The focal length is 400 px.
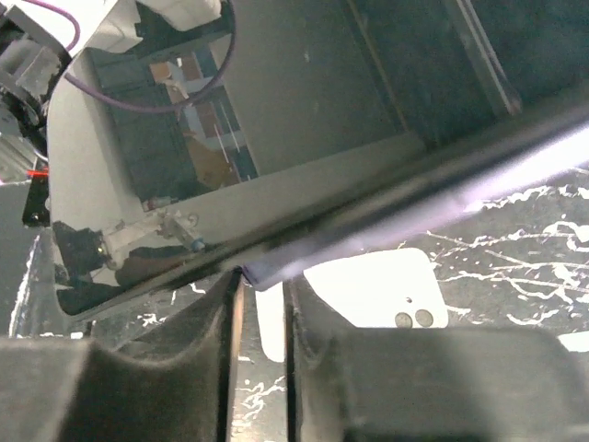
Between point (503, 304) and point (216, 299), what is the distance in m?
0.30

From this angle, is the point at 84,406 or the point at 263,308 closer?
the point at 84,406

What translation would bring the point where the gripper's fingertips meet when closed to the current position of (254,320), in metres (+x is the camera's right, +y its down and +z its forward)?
(-0.023, 0.066, 0.192)

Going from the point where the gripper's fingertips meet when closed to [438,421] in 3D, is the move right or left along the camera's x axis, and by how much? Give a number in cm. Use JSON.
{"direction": "right", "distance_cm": 2.5}

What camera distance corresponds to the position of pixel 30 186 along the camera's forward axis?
1.361ft

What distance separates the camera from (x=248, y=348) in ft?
1.08

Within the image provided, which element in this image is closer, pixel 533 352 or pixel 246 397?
pixel 533 352

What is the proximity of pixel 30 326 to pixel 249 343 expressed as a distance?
0.661 feet

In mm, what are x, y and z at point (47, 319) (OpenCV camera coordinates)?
(-225, 90, 352)

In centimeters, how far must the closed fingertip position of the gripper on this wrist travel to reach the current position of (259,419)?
20.7

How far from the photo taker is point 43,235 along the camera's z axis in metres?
0.39

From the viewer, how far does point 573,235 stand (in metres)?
0.36

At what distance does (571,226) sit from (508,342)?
0.40 meters

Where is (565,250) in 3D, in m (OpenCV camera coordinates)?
(0.238, 0.026, 0.354)

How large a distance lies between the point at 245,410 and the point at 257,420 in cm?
1.2

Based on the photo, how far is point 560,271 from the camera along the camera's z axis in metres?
0.35

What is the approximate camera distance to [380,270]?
1.156 feet

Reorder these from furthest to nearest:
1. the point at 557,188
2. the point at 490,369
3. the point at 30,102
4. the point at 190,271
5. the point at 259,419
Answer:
the point at 557,188 → the point at 30,102 → the point at 259,419 → the point at 190,271 → the point at 490,369

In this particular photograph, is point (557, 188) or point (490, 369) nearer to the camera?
point (490, 369)

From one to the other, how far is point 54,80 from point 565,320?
47.6cm

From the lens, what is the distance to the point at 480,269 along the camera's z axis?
1.150ft

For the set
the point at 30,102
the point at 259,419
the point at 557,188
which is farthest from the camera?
the point at 557,188

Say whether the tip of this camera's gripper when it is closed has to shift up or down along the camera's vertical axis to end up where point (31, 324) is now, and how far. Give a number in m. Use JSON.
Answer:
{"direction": "down", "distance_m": 0.075}

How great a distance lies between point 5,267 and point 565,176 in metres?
0.55

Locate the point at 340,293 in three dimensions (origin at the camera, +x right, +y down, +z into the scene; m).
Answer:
(0.039, 0.063, 0.346)

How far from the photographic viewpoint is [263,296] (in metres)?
0.35

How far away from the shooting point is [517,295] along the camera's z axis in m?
0.34
